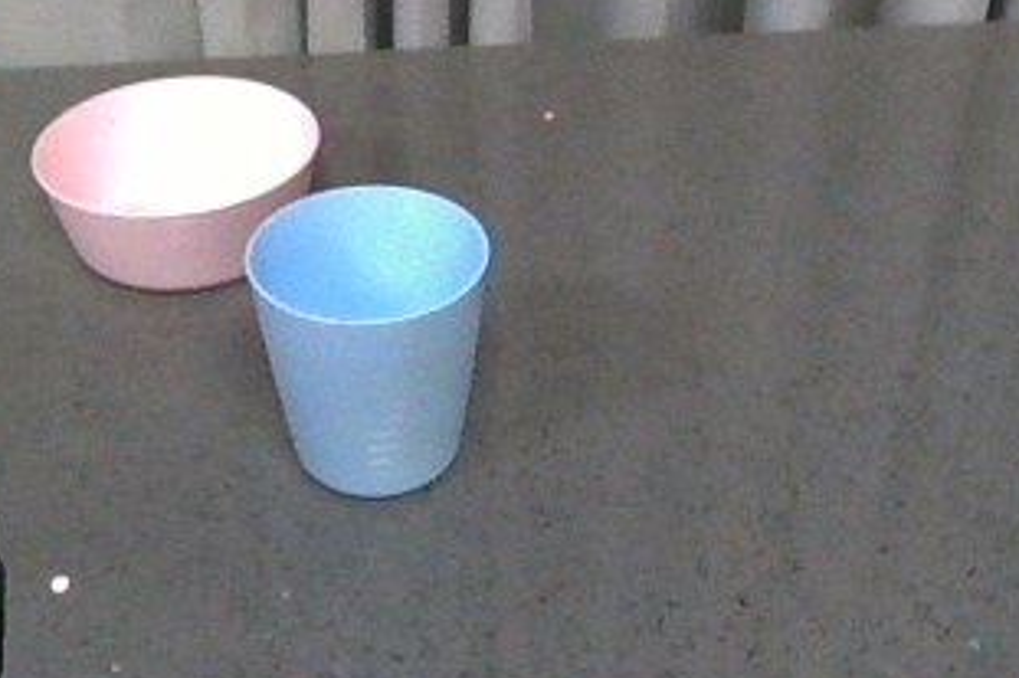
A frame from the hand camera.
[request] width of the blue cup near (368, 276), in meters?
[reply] Somewhere near 0.06 meters.
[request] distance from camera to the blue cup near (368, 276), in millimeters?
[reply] It's 450 millimeters away.
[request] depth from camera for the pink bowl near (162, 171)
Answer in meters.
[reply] It's roughly 0.59 meters from the lens.
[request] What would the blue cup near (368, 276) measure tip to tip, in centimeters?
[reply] 10 centimeters end to end.
